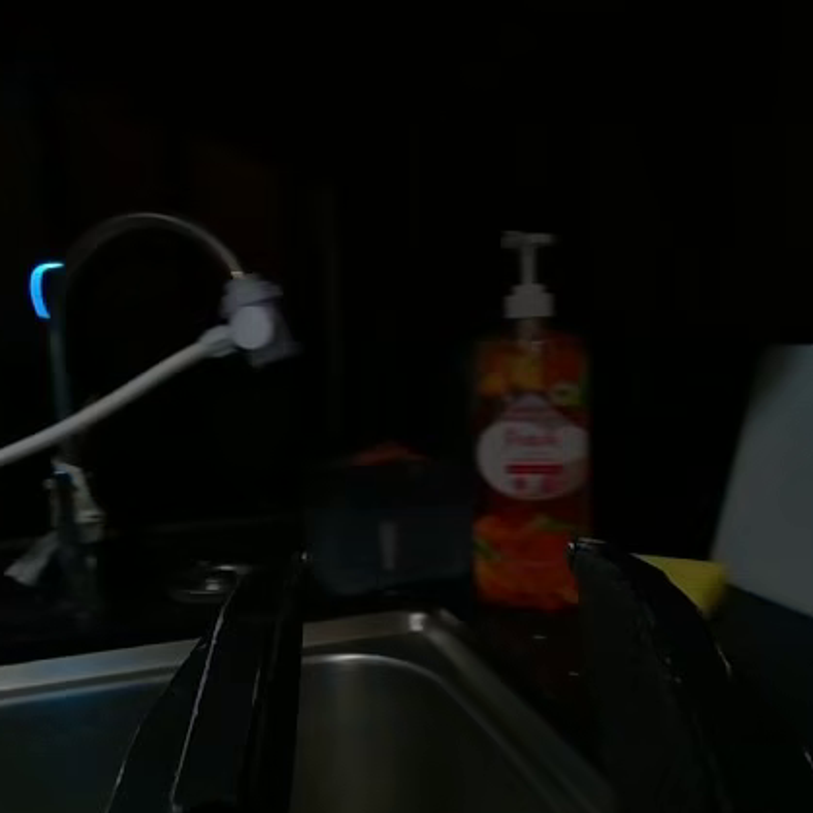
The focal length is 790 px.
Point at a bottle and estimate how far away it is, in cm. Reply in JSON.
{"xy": [528, 369], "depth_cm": 59.0}
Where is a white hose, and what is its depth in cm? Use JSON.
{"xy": [214, 344], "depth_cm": 53.4}
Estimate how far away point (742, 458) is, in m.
0.650
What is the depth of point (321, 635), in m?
0.637
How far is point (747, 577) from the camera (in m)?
0.627
